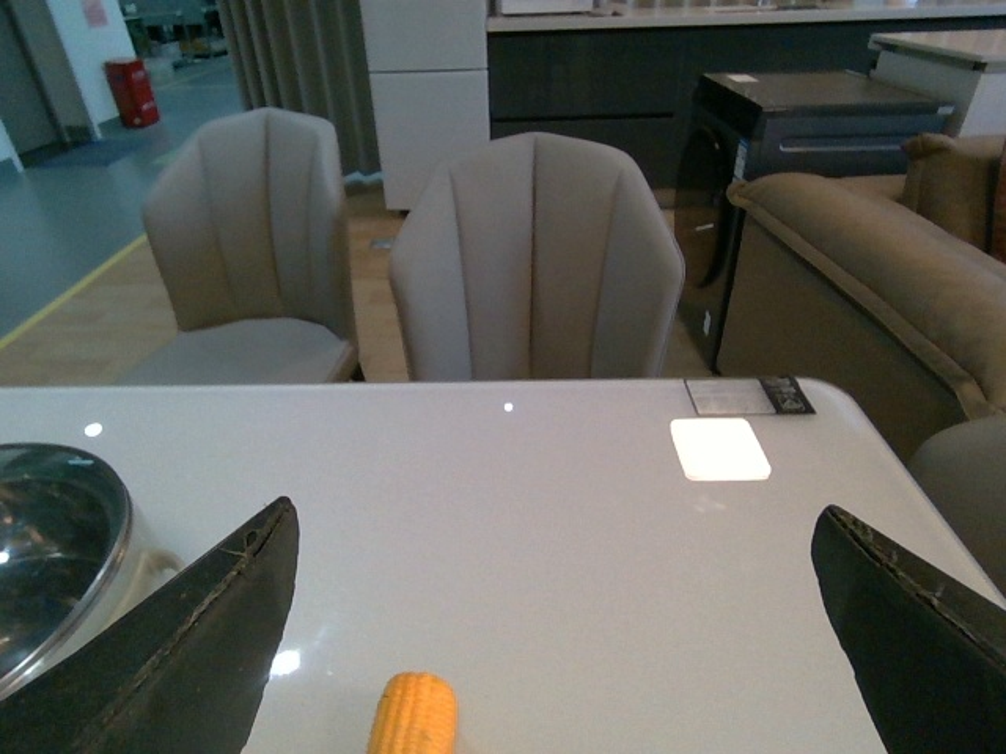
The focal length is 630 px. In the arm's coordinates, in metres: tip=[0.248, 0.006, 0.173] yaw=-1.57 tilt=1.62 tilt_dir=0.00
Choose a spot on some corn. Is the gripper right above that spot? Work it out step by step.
Corn: pixel (417, 710)
Spot straight below the gripper: below the picture
Offset right in the picture ~ -0.069 m
Offset up in the picture ~ 0.163 m
Picture right, in the arm's axes = (cos(yaw), sin(yaw)) = (cos(-1.57), sin(-1.57)) = (0.001, -1.000)
Picture up, in the arm's axes = (-sin(yaw), cos(yaw)) = (1.000, 0.001)
Move = offset right * picture right + offset up * picture up = -0.069 * (0.001, -1.000) + 0.163 * (1.000, 0.001) = (0.163, 0.069) m
Target = tip + move = (0.248, 0.006) + (0.163, 0.069) = (0.411, 0.075) m
Distance to move = sqrt(0.163**2 + 0.069**2) = 0.177 m
Lined up (within 0.02 m)? 0.177 >= 0.02, so no
